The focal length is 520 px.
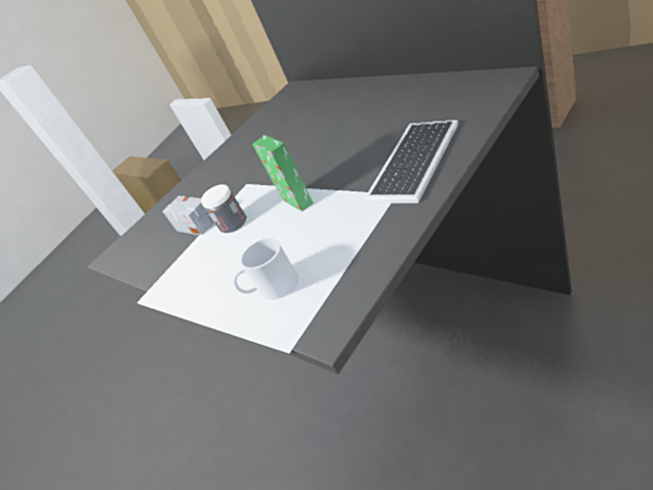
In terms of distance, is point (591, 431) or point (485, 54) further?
point (591, 431)

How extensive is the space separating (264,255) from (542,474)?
1.07 metres

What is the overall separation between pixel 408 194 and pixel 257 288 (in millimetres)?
385

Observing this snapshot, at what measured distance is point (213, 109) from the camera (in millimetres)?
2504

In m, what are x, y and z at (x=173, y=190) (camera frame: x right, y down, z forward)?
(-0.480, -0.172, 1.641)

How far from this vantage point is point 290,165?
3.972 feet

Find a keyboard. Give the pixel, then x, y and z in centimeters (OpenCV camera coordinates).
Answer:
[412, 162], at (20.3, -19.3, 122.6)

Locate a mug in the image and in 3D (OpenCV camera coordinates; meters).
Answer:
(269, 275), at (-0.112, 0.060, 1.034)

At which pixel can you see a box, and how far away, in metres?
(283, 173), 1.207 metres

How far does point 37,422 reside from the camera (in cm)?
249.9

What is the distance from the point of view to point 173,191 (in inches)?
64.40

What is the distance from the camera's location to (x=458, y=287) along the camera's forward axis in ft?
7.01

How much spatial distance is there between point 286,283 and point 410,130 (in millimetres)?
551

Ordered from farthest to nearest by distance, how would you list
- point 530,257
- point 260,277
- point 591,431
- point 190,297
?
point 530,257 → point 591,431 → point 190,297 → point 260,277

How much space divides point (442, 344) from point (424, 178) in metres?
0.97

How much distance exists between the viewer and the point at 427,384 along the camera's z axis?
6.111 ft

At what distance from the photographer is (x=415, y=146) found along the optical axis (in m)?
1.27

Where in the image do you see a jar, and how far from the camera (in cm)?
[223,209], 128.0 cm

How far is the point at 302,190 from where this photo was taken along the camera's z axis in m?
1.25

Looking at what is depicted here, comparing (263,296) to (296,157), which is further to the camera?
(296,157)

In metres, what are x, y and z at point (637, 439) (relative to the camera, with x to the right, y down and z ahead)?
(0.883, 0.552, 1.482)
